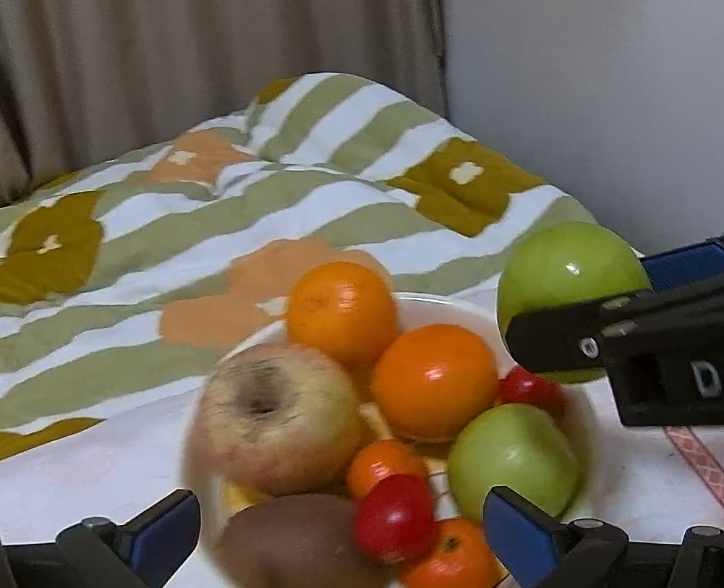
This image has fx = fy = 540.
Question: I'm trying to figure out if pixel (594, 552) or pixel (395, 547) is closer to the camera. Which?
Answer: Pixel (594, 552) sits closer.

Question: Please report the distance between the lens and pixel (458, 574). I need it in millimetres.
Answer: The depth is 181 mm.

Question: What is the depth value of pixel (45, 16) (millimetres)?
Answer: I'd estimate 923 mm.

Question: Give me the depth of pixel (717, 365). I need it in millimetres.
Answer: It's about 72 mm away.

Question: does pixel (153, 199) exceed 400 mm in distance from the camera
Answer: yes

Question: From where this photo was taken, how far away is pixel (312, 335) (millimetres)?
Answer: Around 260 mm.

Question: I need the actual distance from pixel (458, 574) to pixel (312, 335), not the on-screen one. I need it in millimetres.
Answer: roughly 130 mm

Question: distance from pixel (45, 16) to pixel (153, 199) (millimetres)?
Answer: They're about 616 mm apart.

